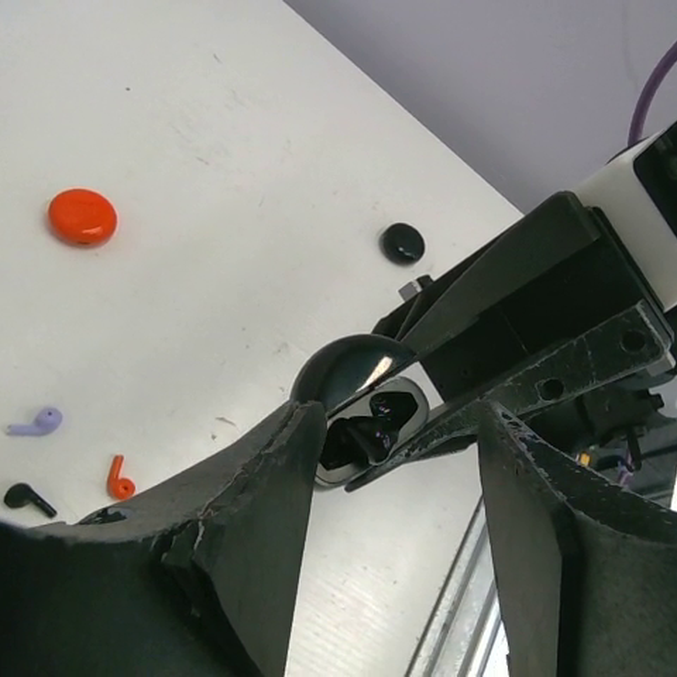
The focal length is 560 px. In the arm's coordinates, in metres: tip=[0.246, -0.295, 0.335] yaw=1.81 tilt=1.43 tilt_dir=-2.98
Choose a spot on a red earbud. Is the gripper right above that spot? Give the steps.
Red earbud: at (120, 481)
Where the gripper would land: (357, 439)
Offset right in the picture: about -0.060 m
Offset up in the picture: about 0.050 m (measured parallel to the ground, though from here the point appears below the landing spot)
Picture right, in the arm's axes = (cos(yaw), sin(yaw)) = (cos(1.81), sin(1.81)) = (-0.237, 0.972)
Picture up, in the arm's axes = (-sin(yaw), cos(yaw)) = (-0.972, -0.237)
Move = offset right * picture right + offset up * picture up = -0.060 * (-0.237, 0.972) + 0.050 * (-0.972, -0.237) = (-0.034, -0.070) m
New position = tip + move = (0.246, -0.295) + (-0.034, -0.070) = (0.212, -0.365) m
Length of the move = sqrt((-0.034)^2 + (-0.070)^2) = 0.078 m
Lined up (within 0.02 m)? 0.078 >= 0.02, so no
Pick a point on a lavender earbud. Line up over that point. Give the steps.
Lavender earbud: at (44, 421)
Where the gripper would land: (357, 439)
Offset right in the picture: about -0.117 m
Offset up in the picture: about 0.083 m
Picture right, in the arm's axes = (cos(yaw), sin(yaw)) = (cos(1.81), sin(1.81)) = (-0.237, 0.972)
Picture up, in the arm's axes = (-sin(yaw), cos(yaw)) = (-0.972, -0.237)
Move = offset right * picture right + offset up * picture up = -0.117 * (-0.237, 0.972) + 0.083 * (-0.972, -0.237) = (-0.053, -0.133) m
New position = tip + move = (0.246, -0.295) + (-0.053, -0.133) = (0.193, -0.428) m
Length of the move = sqrt((-0.053)^2 + (-0.133)^2) = 0.143 m
Lined up before moving (within 0.02 m)? 0.143 >= 0.02, so no
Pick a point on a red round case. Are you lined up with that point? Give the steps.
Red round case: at (82, 215)
Where the gripper would land: (357, 439)
Offset right in the picture: about -0.138 m
Offset up in the picture: about 0.249 m
Picture right, in the arm's axes = (cos(yaw), sin(yaw)) = (cos(1.81), sin(1.81)) = (-0.237, 0.972)
Picture up, in the arm's axes = (-sin(yaw), cos(yaw)) = (-0.972, -0.237)
Move = offset right * picture right + offset up * picture up = -0.138 * (-0.237, 0.972) + 0.249 * (-0.972, -0.237) = (-0.209, -0.193) m
New position = tip + move = (0.246, -0.295) + (-0.209, -0.193) = (0.037, -0.488) m
Length of the move = sqrt((-0.209)^2 + (-0.193)^2) = 0.284 m
Lined up (within 0.02 m)? 0.284 >= 0.02, so no
